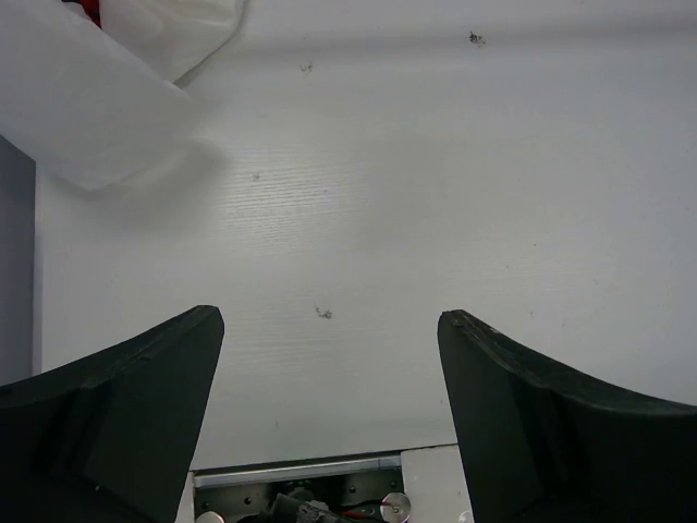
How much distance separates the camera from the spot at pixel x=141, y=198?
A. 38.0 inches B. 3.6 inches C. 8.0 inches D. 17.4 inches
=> D.
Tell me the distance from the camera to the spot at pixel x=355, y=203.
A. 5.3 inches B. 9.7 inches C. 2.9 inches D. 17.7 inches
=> D.
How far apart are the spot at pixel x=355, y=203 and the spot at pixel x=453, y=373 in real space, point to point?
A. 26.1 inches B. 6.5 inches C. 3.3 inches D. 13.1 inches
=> D.
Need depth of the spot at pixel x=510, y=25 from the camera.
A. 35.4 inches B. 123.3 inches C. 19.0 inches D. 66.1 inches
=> C.
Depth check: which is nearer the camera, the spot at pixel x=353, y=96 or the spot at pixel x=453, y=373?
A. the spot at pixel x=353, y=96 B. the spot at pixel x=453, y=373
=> B.
